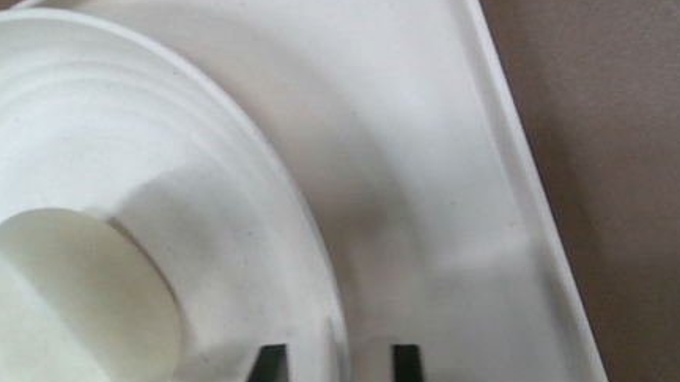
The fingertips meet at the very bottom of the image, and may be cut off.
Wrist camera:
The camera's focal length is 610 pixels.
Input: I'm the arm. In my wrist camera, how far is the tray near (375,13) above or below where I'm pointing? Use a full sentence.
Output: Looking through the wrist camera, the vertical separation between the gripper's forward line and the tray is 9.8 centimetres up.
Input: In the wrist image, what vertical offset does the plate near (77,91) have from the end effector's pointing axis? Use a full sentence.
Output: Measured in the wrist cam image, the plate's vertical distance from the end effector's aim line is 7.7 centimetres up.
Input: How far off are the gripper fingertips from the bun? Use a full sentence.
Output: The gap between the jaw tips and the bun is about 7.2 centimetres.
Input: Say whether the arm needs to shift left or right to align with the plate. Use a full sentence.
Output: To line up with the plate, the gripper must shift left.
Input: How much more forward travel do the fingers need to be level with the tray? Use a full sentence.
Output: The remaining forward travel before the fingers are even with the tray is 1.3 centimetres.
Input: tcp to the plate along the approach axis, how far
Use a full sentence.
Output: The gripper's remaining advance to be level with the plate is 2.8 centimetres.
